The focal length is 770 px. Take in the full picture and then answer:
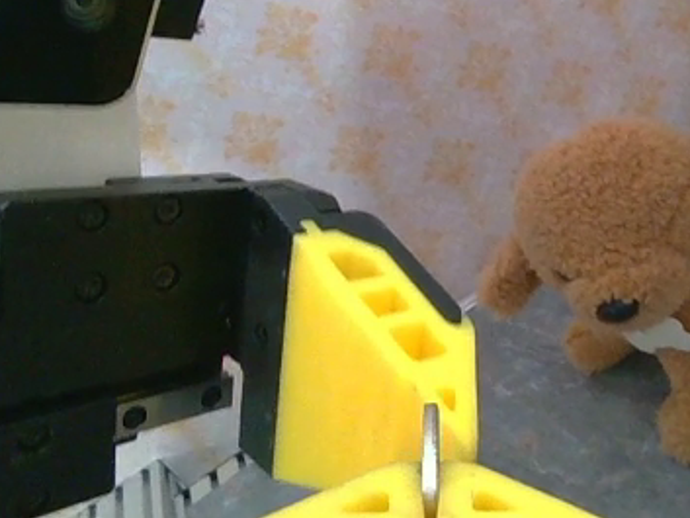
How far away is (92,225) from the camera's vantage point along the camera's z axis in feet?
0.513

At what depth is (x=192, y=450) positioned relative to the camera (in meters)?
0.786

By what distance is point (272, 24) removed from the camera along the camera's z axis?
0.640 metres

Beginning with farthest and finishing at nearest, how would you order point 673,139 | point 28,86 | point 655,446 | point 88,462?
1. point 655,446
2. point 673,139
3. point 88,462
4. point 28,86

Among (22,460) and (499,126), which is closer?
(22,460)

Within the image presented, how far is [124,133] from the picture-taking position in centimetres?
16.3

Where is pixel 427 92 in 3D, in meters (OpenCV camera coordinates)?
(0.076, -0.154, 0.699)

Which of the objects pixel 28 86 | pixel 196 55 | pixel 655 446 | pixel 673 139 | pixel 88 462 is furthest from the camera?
pixel 196 55

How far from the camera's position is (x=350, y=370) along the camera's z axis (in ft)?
0.493

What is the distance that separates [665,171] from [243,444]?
288 millimetres

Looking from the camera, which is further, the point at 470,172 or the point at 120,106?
the point at 470,172

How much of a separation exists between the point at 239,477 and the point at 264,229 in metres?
0.569

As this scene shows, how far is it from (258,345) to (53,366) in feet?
0.139

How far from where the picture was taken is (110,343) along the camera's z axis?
0.168 m

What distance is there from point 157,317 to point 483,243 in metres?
0.636

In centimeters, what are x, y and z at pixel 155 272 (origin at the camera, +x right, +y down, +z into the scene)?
(-4.0, 0.3, 16.8)

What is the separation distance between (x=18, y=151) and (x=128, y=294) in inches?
1.39

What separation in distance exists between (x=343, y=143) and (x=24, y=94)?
561 mm

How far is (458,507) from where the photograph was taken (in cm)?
7.9

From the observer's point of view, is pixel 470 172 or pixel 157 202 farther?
pixel 470 172

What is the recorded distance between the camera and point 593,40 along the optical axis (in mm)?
720

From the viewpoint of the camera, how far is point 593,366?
55.5 centimetres

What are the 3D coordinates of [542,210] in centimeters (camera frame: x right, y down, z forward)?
(11.0, -2.7, 41.5)
